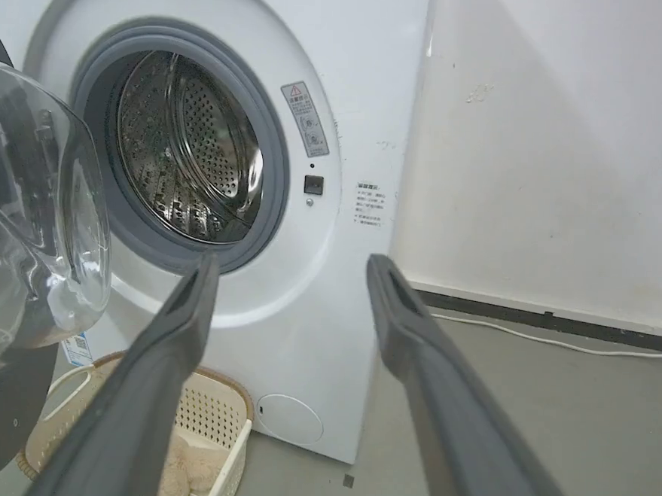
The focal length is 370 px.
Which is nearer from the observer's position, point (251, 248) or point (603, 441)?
point (251, 248)

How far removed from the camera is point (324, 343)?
0.50m

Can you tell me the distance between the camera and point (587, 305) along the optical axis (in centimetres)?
96.3

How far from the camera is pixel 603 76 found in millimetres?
759

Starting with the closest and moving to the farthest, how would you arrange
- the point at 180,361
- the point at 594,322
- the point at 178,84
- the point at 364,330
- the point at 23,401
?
the point at 180,361 < the point at 23,401 < the point at 364,330 < the point at 178,84 < the point at 594,322

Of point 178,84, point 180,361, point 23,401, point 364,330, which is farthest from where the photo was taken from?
point 178,84

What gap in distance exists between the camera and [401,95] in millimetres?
352

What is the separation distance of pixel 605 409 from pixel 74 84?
3.613ft

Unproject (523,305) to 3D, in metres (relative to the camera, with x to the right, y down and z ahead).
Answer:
(0.479, 0.144, 0.998)

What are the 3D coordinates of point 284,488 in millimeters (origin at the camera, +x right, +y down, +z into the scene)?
(-75, 386, 590)

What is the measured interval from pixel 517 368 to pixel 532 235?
0.31 meters

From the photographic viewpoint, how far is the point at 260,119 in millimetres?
405

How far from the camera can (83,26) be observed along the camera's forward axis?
414mm

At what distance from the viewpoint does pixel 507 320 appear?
1.03 metres

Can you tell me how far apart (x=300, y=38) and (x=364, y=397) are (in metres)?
0.45

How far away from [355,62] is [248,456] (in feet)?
2.04

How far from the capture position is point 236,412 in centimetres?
57.9

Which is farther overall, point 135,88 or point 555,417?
point 555,417

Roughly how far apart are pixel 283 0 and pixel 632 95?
75.5 centimetres

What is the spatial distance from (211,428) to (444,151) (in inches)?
29.75

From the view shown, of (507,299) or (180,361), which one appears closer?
(180,361)

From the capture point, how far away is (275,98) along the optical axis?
0.40 m

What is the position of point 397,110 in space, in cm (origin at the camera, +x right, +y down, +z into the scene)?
(6.1, -13.0, 35.7)
